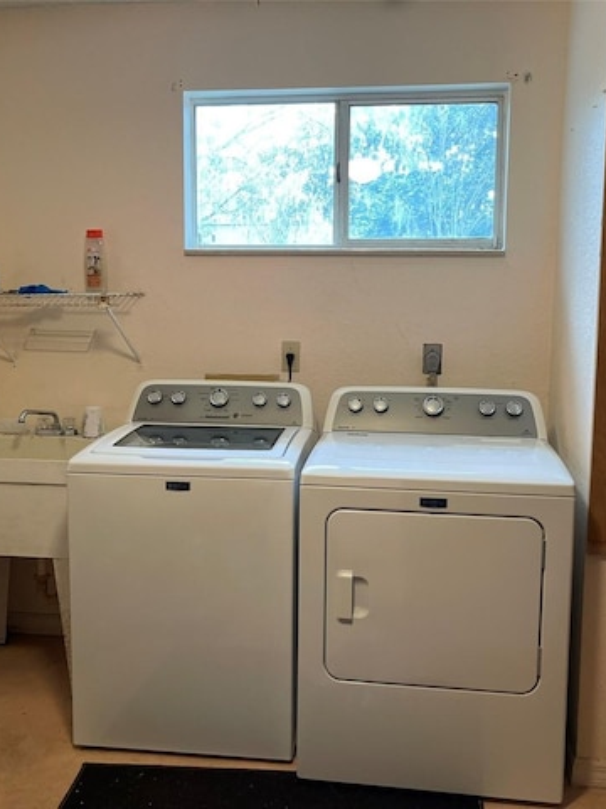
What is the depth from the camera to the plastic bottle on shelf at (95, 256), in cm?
266.8
